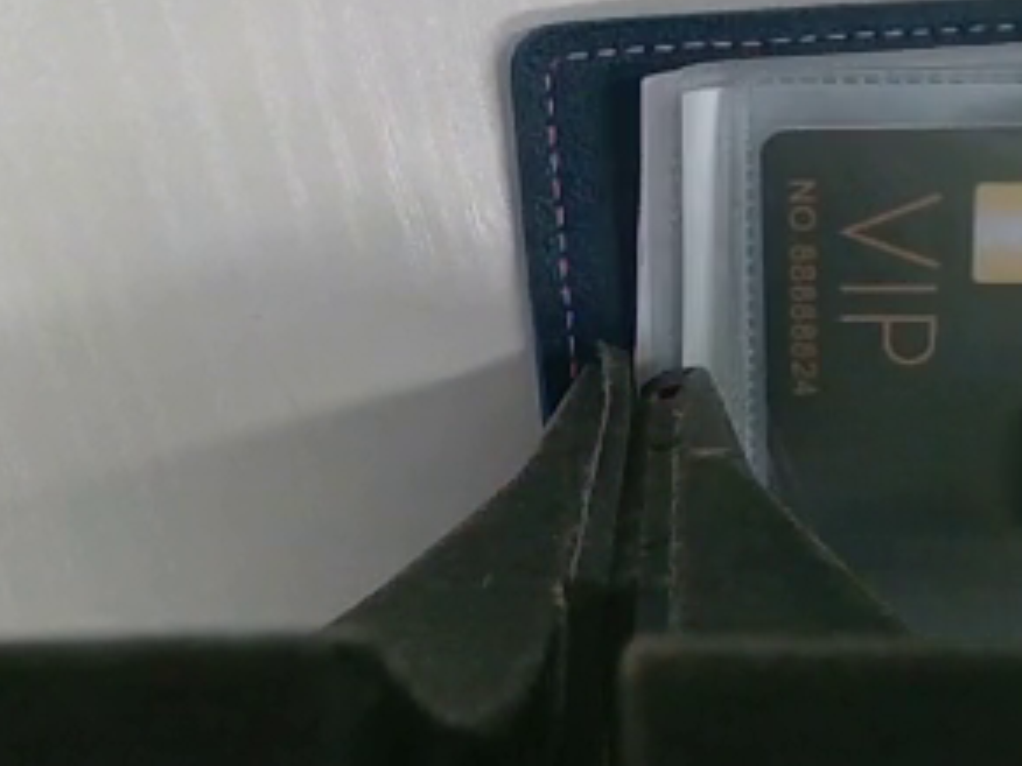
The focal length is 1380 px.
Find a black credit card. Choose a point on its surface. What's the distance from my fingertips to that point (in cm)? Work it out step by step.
Where the fingertips would meet: pixel (660, 400), depth ~ 14.9 cm
Black credit card: pixel (964, 278), depth ~ 14.4 cm
Ahead = object depth - fingertip depth = 14.4 - 14.9 = -0.5 cm
Right of the fingertips ~ 3.2 cm
Down from the fingertips ~ -1.3 cm
Distance = sqrt(ahead**2 + right**2 + down**2) = sqrt((-0.5)**2 + 3.2**2 + (-1.3)**2) = 3.5 cm
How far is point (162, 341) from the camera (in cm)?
13.4
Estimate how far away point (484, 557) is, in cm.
9.0
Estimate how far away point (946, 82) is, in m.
0.14
